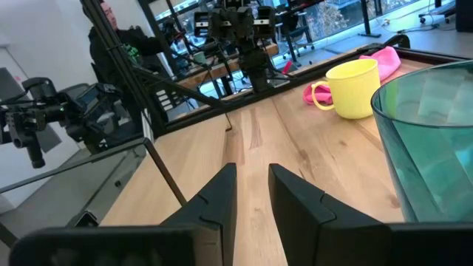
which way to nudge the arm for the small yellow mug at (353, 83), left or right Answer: right
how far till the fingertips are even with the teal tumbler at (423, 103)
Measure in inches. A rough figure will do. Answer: 3 inches
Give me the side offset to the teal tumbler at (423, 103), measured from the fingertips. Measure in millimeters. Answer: 125 millimeters right
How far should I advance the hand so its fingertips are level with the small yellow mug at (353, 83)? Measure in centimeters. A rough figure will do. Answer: 33 centimeters
